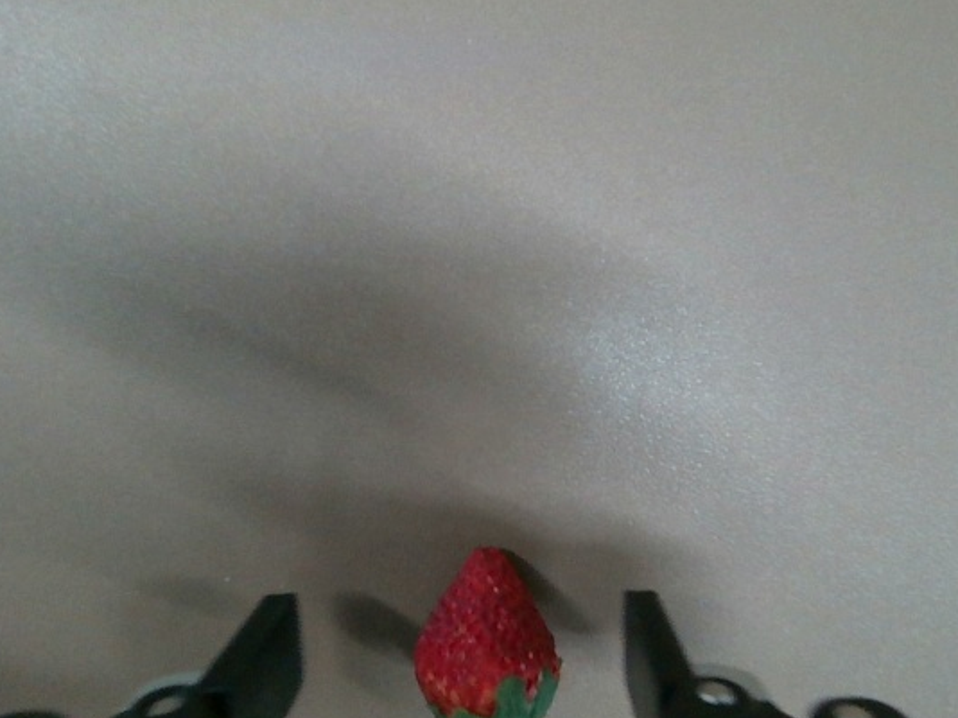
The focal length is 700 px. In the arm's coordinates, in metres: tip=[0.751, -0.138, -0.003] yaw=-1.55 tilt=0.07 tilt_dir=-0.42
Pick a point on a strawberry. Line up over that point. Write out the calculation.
Strawberry: pixel (487, 647)
Where the gripper would land: (462, 625)
Offset right in the image ≈ 0.006 m
Offset up in the image ≈ 0.004 m
Image right, in the arm's axes = (cos(yaw), sin(yaw)) = (cos(-1.55), sin(-1.55)) = (0.021, -1.000)
Image up, in the arm's axes = (-sin(yaw), cos(yaw)) = (1.000, 0.021)
Move = offset right * image right + offset up * image up = 0.006 * (0.021, -1.000) + 0.004 * (1.000, 0.021) = (0.004, -0.006) m
Target = tip + move = (0.751, -0.138) + (0.004, -0.006) = (0.755, -0.144) m
Length of the move = sqrt(0.004^2 + (-0.006)^2) = 0.007 m
Lined up before moving (within 0.02 m)? 0.007 < 0.02, so yes
